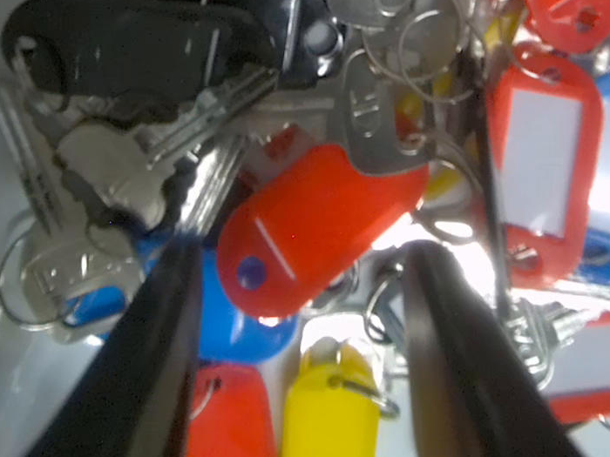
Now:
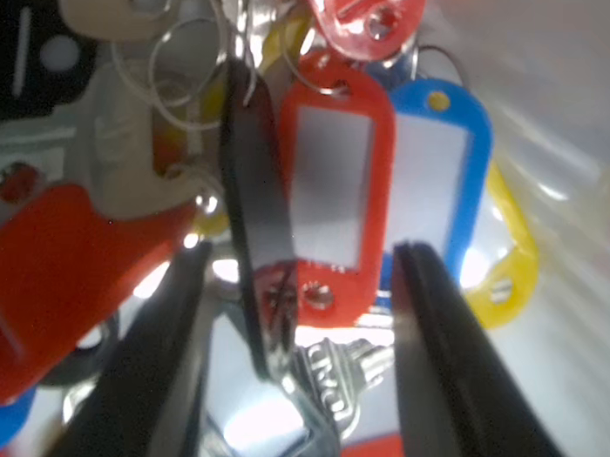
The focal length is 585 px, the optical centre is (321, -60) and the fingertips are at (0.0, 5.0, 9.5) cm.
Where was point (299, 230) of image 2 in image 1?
[510, 198]
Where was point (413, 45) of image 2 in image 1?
[608, 41]
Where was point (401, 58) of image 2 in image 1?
[597, 52]
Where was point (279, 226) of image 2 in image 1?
[494, 194]
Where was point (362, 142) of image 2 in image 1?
[571, 122]
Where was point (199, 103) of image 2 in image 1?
[437, 82]
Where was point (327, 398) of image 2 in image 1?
[523, 352]
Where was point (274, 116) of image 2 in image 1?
[490, 96]
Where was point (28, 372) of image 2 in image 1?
[300, 298]
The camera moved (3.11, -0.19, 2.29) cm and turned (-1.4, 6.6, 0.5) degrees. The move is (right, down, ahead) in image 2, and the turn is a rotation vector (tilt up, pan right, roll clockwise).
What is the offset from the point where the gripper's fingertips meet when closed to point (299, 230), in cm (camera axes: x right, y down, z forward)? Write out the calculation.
In image 1: (510, 198)
Lens distortion: small
With the camera's turn undone = (510, 198) rotated by (1.4, -6.6, -0.5) degrees = (438, 172)
Shift in x = 438 - 299 = 139 px
Pixels from centre = 438 - 321 = 117 px
Depth = (focal length * move right - pixels from centre * move ahead) / shift = (585 * 3.11 - 117 * 2.29) / 139 = (1819.35 - 267.93) / 139 = 1551.42 / 139 = 11.2 cm
Right of the camera ~ -0.4 cm
Down from the camera ~ 5.2 cm
From the fingertips = (right, down, depth) - fingertips = (-0.4, 5.2, 11.2) - (0.0, 5.0, 9.5) = (-0.4, 0.2, 1.7) cm
Between the fingers? maybe
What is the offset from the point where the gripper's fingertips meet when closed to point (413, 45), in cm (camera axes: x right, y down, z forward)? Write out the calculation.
In image 1: (608, 41)
Lens distortion: small
With the camera's turn undone = (608, 41) rotated by (1.4, -6.6, -0.5) degrees = (528, 20)
Shift in x = 528 - 413 = 115 px
Pixels from centre = 528 - 321 = 207 px
Depth = (focal length * move right - pixels from centre * move ahead) / shift = (585 * 3.11 - 207 * 2.29) / 115 = (1819.35 - 474.03) / 115 = 1345.32 / 115 = 11.7 cm
Right of the camera = (x - centre x) * depth / focal length = (413 - 321) * 11.7 / 585 = 1.8 cm
Down from the camera = (y - centre y) * depth / focal length = (45 - (-60)) * 11.7 / 585 = 2.1 cm
From the fingertips = (right, down, depth) - fingertips = (1.8, 2.1, 11.7) - (0.0, 5.0, 9.5) = (1.8, -2.9, 2.2) cm
Between the fingers? no
